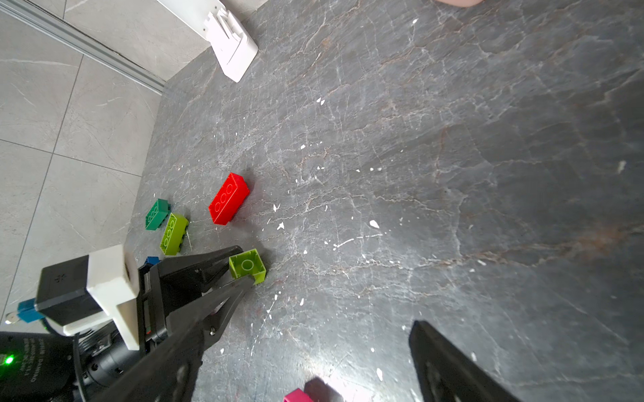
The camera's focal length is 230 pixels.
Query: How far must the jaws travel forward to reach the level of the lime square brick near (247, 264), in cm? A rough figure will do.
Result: roughly 14 centimeters
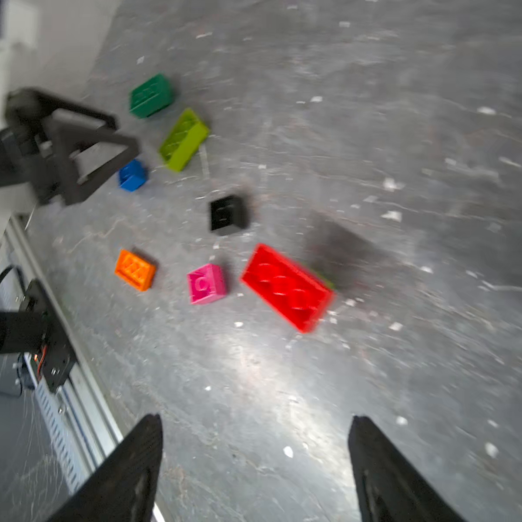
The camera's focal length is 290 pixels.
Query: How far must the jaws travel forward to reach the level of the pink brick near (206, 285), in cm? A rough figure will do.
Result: roughly 19 centimeters
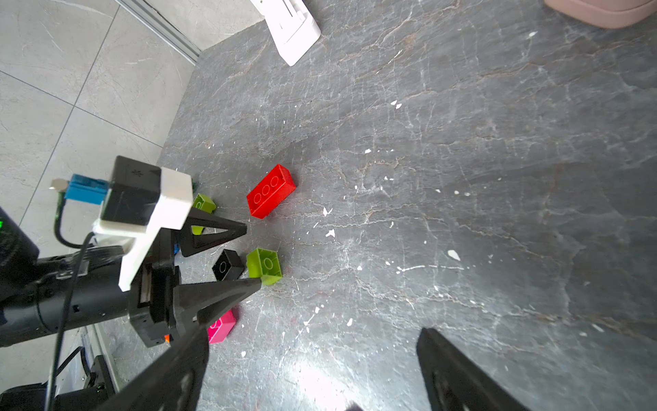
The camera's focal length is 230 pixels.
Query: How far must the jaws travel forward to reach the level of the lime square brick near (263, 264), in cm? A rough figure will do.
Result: roughly 14 centimeters
